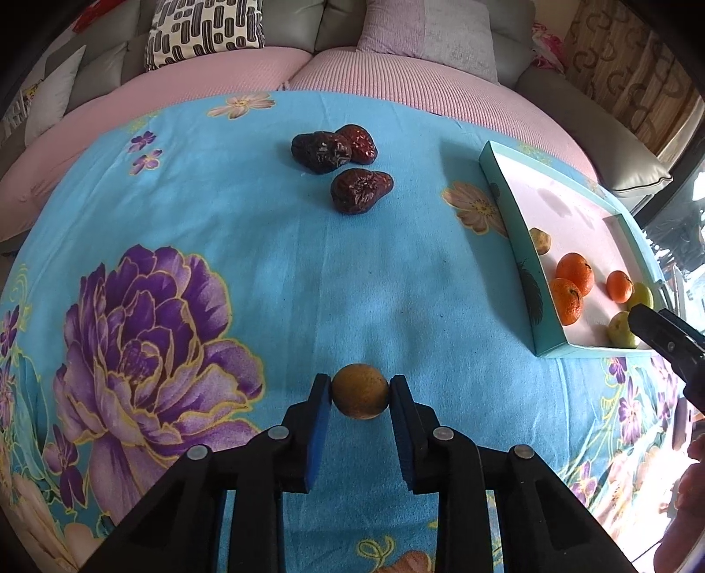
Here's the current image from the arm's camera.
<question>Starting from the centre of the picture, which direction leads toward the blue floral cloth at (184,285), right or left?
A) right
B) left</question>
<answer>B)</answer>
<question>To get the tray at (534,198) centred in the shot as soon as possible, should the camera turn left or right?
A) left
B) right</question>
<answer>B)</answer>
